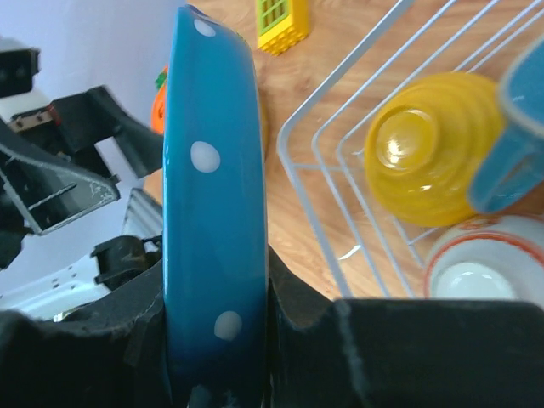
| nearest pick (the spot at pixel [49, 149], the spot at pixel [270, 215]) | spot at pixel [49, 149] |
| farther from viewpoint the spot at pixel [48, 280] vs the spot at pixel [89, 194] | spot at pixel [48, 280] |
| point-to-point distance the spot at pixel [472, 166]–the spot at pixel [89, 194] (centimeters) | 27.4 |
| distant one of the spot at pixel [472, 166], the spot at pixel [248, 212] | spot at pixel [472, 166] |
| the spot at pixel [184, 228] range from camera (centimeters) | 7.9 |
